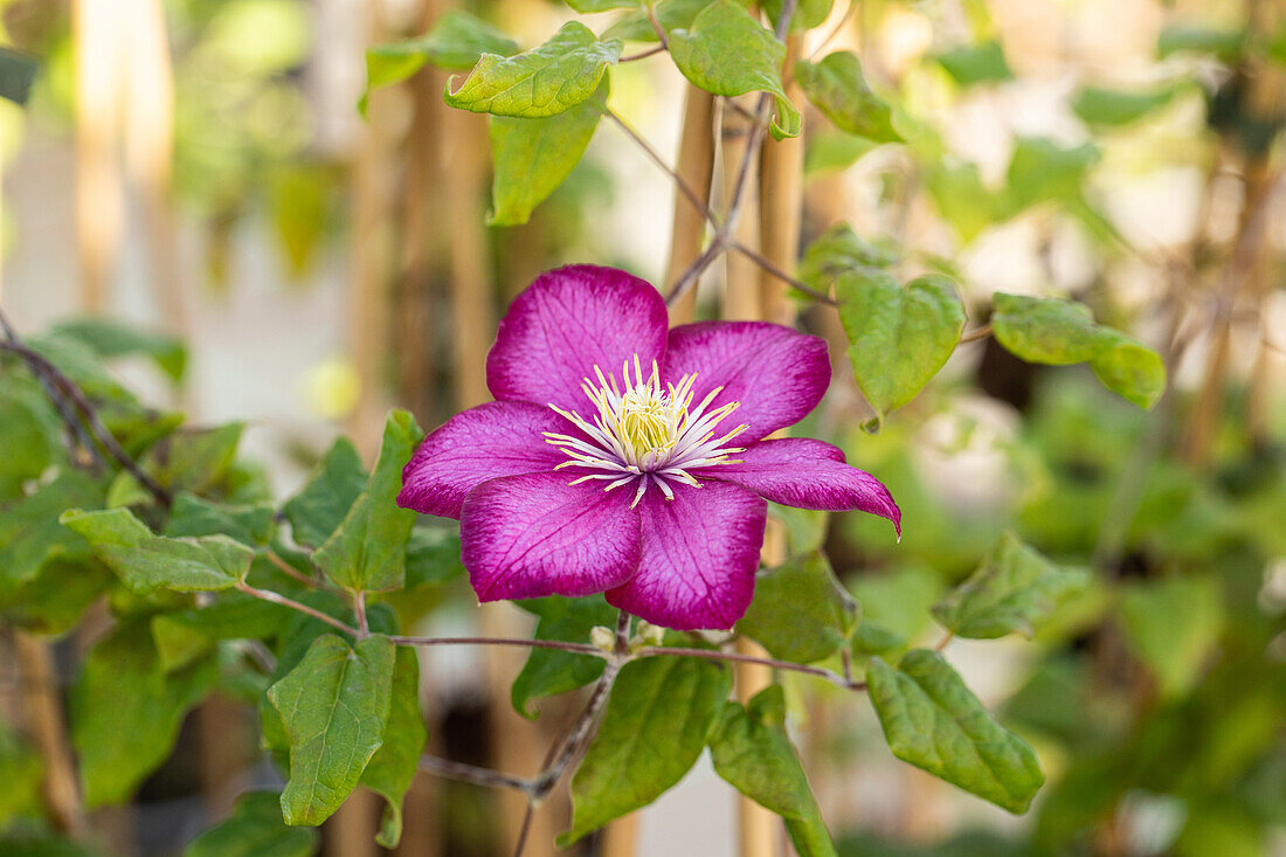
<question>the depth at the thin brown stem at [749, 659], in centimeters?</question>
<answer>40.3 centimeters</answer>
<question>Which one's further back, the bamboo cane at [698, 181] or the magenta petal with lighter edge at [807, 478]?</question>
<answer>The bamboo cane</answer>
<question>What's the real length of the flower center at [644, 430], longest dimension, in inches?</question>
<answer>2.0 inches</answer>
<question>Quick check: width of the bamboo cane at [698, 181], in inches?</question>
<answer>0.4 inches</answer>
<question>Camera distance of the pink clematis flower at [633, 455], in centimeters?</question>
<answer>40.8 centimeters</answer>
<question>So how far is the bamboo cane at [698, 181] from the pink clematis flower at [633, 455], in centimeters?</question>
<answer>10.1 centimeters</answer>
